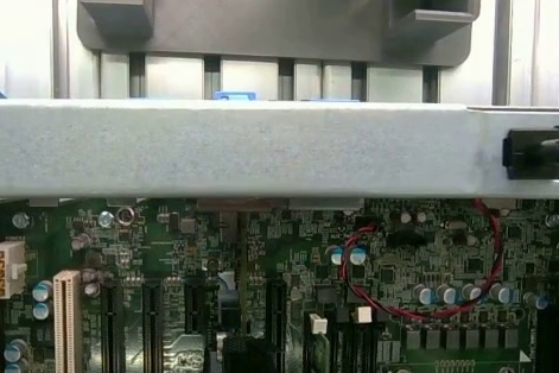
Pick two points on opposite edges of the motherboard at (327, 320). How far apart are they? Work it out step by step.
Actual span: about 27.5 cm
Edge pixels: (2, 316), (536, 324)
Span in the image = sqrt((536 - 2)^2 + (324 - 316)^2) = 534 px
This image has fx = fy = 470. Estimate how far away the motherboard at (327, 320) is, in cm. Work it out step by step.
Distance from the camera = focal length * actual span / span in the image = 470 * 27.5 / 534 = 24.2 cm
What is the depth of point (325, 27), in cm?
24.6
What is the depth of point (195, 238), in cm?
23.3
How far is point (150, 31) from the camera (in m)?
0.237
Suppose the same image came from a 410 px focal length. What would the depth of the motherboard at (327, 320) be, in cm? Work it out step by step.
Distance from the camera = focal length * actual span / span in the image = 410 * 27.5 / 534 = 21.1 cm
